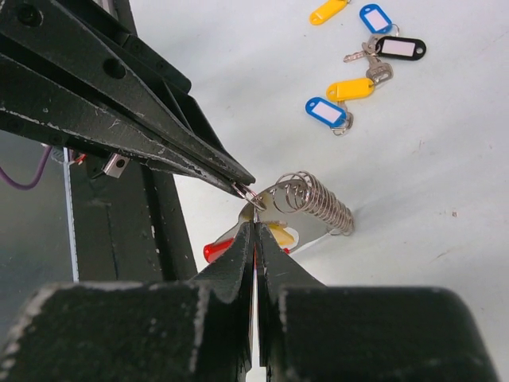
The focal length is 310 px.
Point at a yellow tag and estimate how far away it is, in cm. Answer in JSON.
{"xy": [359, 87], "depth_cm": 31.8}
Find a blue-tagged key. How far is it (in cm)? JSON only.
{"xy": [326, 111], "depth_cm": 32.6}
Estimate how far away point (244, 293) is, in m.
0.070
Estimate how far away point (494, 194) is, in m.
0.255
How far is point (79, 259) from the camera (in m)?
0.393
